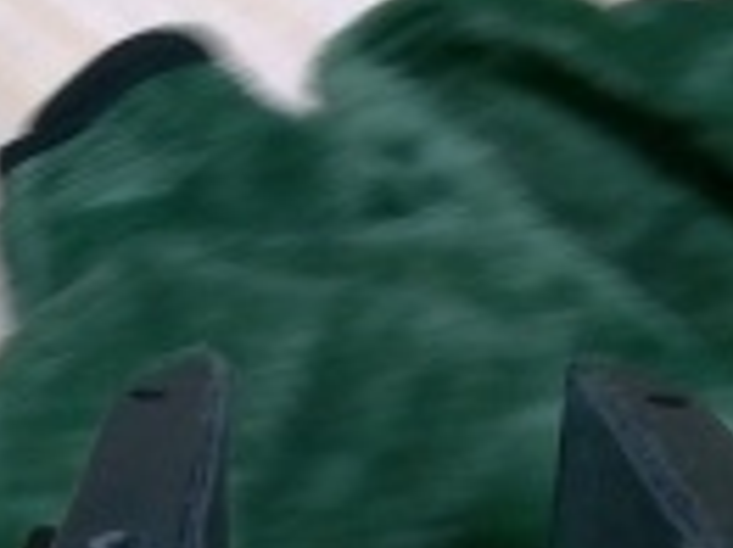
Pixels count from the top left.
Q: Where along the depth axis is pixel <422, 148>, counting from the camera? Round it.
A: 20 centimetres
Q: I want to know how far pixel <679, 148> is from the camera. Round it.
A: 21 centimetres
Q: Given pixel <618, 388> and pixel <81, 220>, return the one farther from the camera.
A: pixel <81, 220>
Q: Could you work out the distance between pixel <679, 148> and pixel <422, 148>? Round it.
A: 5 centimetres
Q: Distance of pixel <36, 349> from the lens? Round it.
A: 17 centimetres
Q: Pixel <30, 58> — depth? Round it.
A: 27 centimetres
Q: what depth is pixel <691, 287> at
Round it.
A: 21 centimetres
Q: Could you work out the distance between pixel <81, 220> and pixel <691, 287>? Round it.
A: 10 centimetres
